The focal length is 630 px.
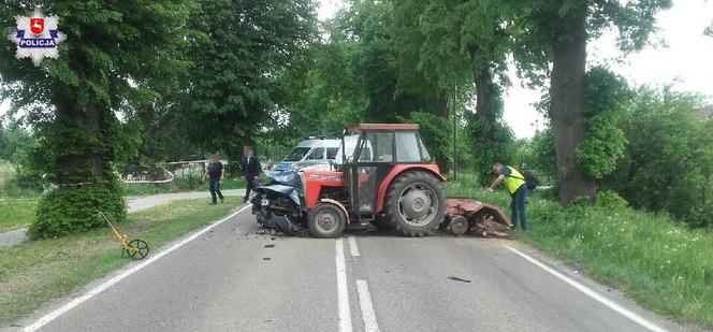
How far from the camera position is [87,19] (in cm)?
1282

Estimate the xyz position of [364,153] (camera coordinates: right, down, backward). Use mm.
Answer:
(163, -261, -12867)

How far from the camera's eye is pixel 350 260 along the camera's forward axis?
1015cm

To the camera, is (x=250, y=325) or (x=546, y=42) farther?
(x=546, y=42)

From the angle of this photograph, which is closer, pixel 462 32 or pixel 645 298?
pixel 645 298

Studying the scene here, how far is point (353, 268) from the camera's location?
31.2 feet

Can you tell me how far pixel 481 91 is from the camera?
29.7 metres

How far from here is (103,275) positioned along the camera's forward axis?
8.88m

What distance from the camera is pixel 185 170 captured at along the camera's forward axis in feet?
113

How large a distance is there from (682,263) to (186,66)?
11760mm

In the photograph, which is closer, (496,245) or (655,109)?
(496,245)

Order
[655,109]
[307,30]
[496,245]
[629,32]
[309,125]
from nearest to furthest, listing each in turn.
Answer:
1. [496,245]
2. [629,32]
3. [655,109]
4. [307,30]
5. [309,125]

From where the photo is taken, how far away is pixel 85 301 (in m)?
7.36

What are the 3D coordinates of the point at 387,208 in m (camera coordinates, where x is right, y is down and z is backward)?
(0.61, 0.86, -12.68)

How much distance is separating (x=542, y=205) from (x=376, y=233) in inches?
222

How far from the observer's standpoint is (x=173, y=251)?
10.9 m

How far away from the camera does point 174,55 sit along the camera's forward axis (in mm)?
15766

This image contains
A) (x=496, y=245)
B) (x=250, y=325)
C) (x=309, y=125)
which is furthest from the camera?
(x=309, y=125)

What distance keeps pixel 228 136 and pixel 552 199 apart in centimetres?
1710

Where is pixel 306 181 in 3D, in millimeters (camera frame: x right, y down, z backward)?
(-999, 301, -12703)

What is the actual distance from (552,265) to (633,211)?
8.00 m

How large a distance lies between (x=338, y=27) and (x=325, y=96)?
4.92m

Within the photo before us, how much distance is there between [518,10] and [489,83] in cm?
1273
